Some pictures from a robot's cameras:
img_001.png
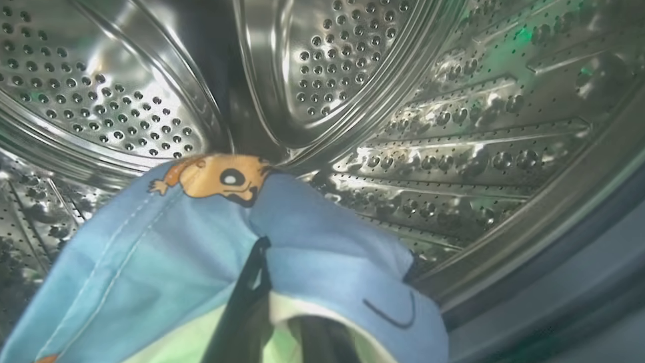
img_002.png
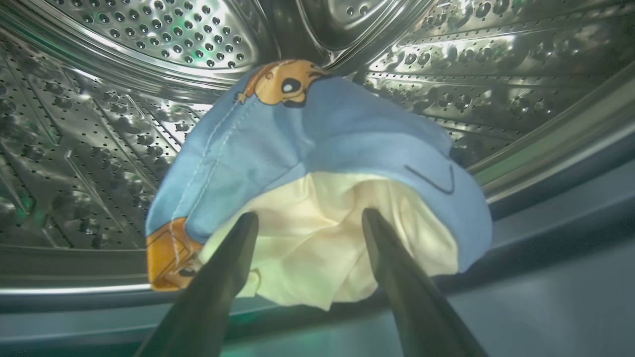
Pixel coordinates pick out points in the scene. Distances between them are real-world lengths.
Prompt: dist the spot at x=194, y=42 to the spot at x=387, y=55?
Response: 9.1 inches

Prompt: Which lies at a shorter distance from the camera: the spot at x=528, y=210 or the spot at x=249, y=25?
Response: the spot at x=528, y=210

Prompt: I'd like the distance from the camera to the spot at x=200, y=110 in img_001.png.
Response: 13.2 inches

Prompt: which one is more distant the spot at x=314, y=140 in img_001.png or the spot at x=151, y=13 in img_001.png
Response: the spot at x=314, y=140 in img_001.png

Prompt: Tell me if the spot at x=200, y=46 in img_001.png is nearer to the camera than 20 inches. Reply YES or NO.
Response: YES

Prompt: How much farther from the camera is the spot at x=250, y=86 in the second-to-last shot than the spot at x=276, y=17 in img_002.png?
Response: 2.2 inches

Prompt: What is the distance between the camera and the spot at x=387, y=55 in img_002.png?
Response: 11.9 inches

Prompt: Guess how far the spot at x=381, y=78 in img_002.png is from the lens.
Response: 12.0 inches

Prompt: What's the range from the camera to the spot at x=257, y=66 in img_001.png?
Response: 12.4 inches

